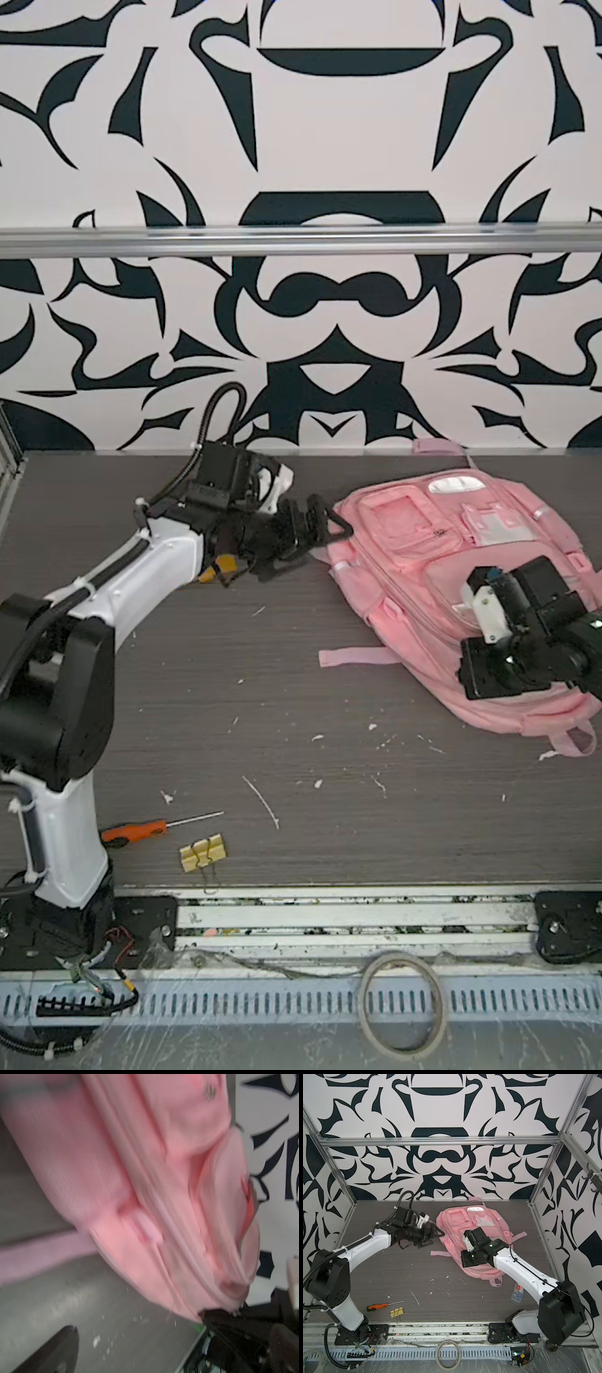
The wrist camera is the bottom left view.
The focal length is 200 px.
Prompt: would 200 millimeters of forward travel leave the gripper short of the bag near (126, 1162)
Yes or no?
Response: no

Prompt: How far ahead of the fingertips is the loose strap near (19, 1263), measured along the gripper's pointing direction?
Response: 8.2 centimeters

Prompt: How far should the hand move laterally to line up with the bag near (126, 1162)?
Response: left: 3.1 centimeters

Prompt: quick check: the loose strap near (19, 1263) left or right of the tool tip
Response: left

